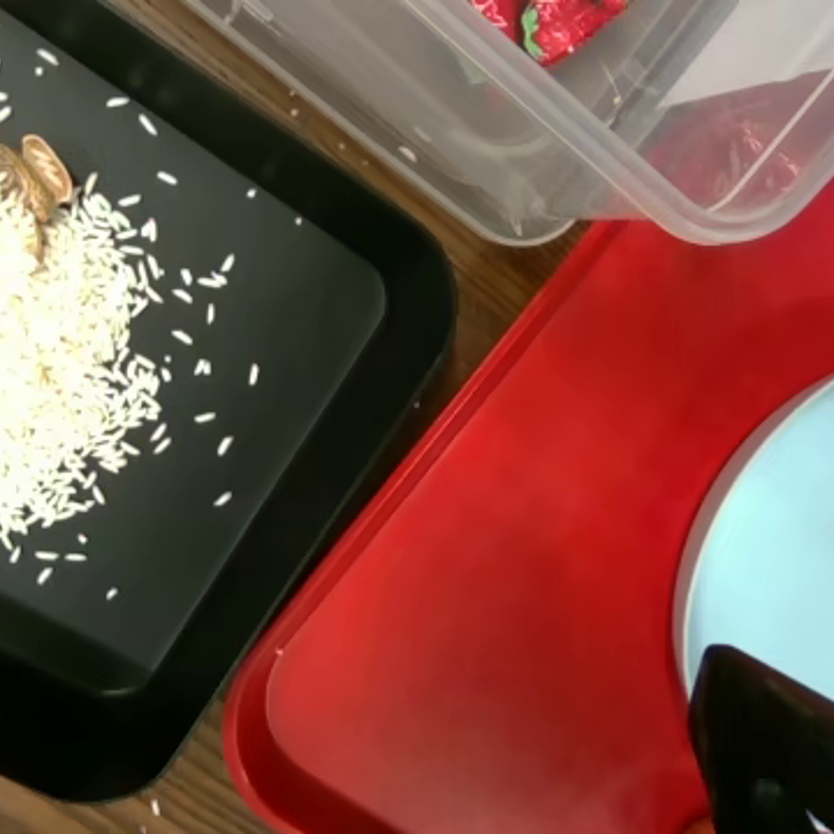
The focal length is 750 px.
Operator: Please estimate how far the black tray at (107, 670) lies ahead of the gripper tips along its pointing axis. Answer in centimeters.
Robot: Approx. 11.3 centimetres
Operator: is the black tray at (107, 670) left of the jaws
(yes/no)
Robot: Yes
